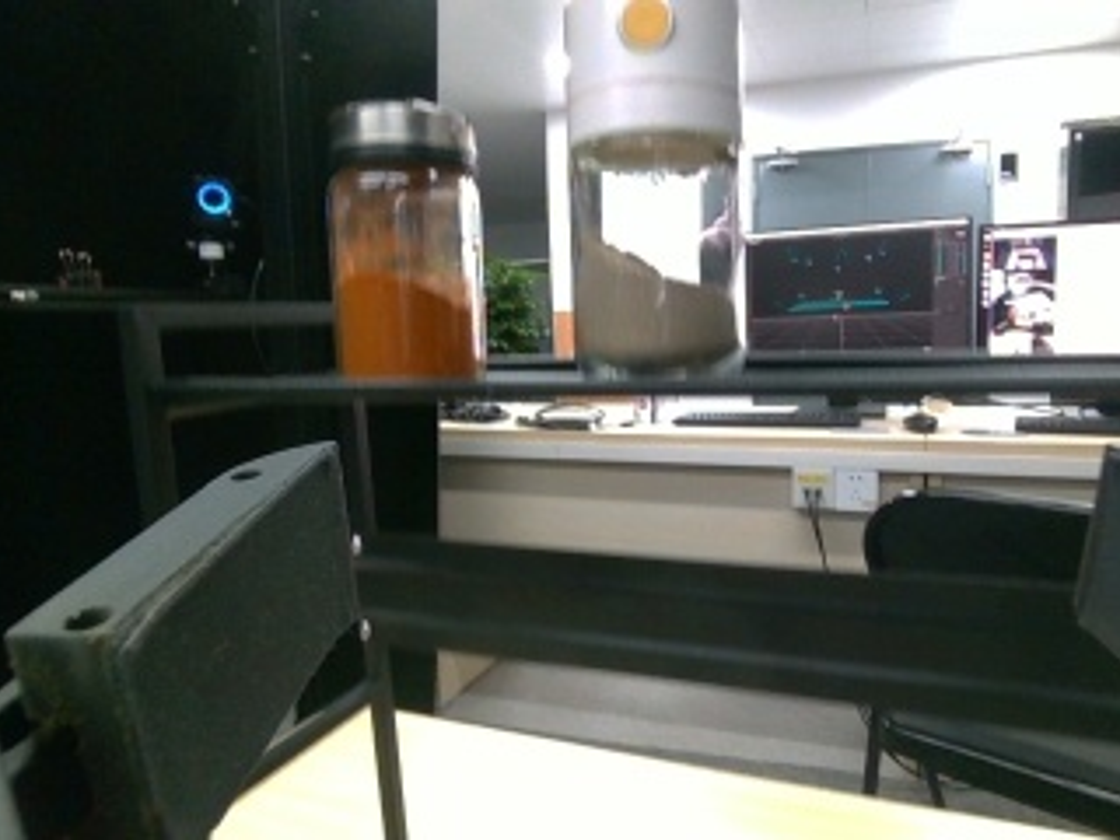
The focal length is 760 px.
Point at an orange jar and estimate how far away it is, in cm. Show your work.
Pixel: (404, 246)
Opposite edges: (330, 238), (481, 238)
Size in the image = 481 − 330 = 151 px
Actual size ≈ 6.1 cm
Depth = focal length × actual size ÷ size in the image = 760 × 6.1 ÷ 151 = 30.7 cm
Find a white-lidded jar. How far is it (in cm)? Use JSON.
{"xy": [656, 194], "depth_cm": 25.6}
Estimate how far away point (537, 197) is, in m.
3.99
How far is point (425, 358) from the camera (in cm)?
31.1
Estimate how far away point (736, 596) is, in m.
0.32
